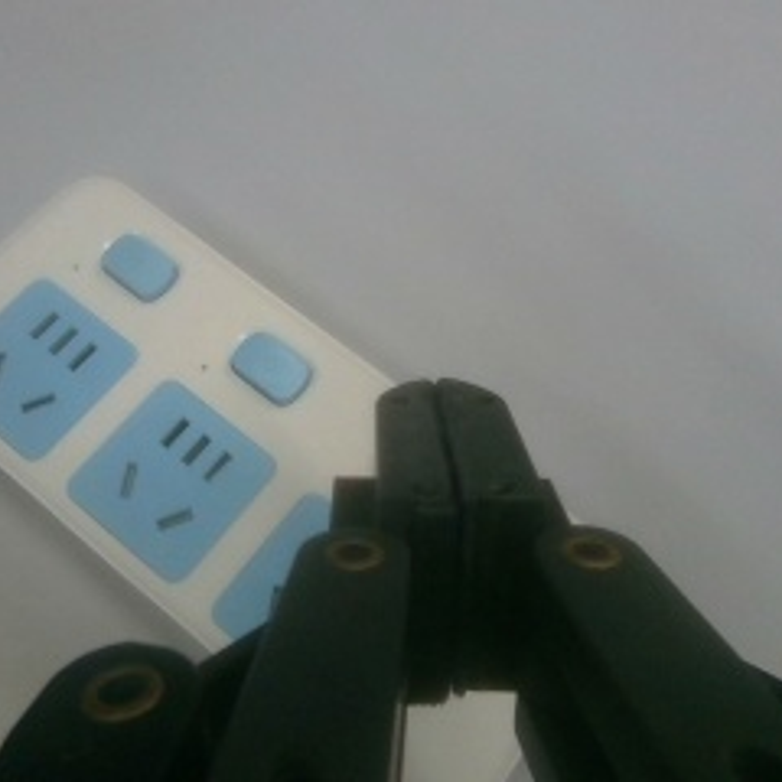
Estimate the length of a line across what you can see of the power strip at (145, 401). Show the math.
Physical size ≈ 6.9 cm
Opposite edges: (52, 514), (248, 278)
Apparent size = √((248 − 52)² + (514 − 278)²) = 307 px
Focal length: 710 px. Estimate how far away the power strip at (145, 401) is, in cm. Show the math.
Distance = focal length × physical size / apparent size = 710 × 6.9 / 307 = 16.0 cm
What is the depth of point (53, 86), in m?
0.224
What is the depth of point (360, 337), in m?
0.200
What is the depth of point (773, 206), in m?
0.220
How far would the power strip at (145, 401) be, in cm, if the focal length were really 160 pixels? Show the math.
Distance = focal length × physical size / apparent size = 160 × 6.9 / 307 = 3.6 cm
